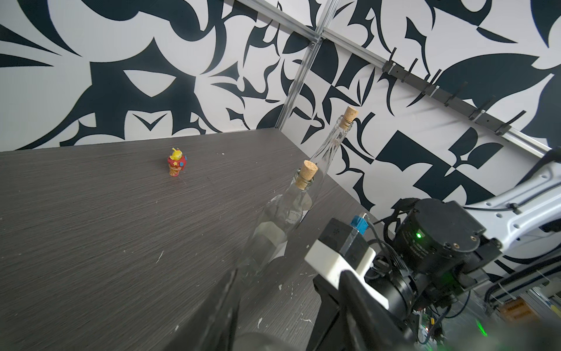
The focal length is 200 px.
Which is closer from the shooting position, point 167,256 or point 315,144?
point 167,256

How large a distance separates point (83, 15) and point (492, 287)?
1.284 m

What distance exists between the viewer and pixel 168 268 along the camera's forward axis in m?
0.352

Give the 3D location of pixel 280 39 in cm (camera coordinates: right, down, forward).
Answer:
(-2.0, -44.9, 73.2)

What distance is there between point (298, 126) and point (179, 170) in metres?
0.633

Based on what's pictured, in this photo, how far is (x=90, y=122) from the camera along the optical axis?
0.464 metres

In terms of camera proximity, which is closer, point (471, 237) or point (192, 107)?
point (471, 237)

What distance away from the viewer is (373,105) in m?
0.766

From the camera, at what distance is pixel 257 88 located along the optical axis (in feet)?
2.591

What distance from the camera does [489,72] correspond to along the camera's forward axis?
1.833 feet

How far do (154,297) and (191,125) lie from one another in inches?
19.52

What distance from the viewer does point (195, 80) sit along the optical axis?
0.590 metres

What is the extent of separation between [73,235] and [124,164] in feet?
0.605

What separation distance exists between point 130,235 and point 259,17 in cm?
65.5

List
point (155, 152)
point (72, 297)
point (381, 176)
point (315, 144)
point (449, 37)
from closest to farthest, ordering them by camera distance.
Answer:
point (72, 297)
point (155, 152)
point (449, 37)
point (381, 176)
point (315, 144)

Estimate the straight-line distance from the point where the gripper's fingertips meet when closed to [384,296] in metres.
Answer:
0.165

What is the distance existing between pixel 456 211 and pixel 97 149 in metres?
0.685

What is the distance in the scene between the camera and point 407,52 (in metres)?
0.661

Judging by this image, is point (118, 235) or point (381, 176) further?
point (381, 176)

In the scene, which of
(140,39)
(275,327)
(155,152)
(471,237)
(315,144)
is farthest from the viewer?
(315,144)

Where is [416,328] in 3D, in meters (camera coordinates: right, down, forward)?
(0.312, 0.359, 0.468)

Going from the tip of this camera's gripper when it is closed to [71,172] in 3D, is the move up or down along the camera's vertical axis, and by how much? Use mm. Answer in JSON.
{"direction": "up", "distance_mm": 42}

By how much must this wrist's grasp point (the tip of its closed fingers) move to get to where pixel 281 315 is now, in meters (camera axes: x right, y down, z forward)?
(-0.008, 0.212, 0.280)

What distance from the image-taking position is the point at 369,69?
74.9 centimetres

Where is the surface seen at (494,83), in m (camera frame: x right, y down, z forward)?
(0.594, -0.226, 0.558)

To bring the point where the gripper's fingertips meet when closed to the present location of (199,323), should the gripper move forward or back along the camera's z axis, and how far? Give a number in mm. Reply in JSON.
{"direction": "back", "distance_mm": 33}

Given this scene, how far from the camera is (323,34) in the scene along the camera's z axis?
0.806m
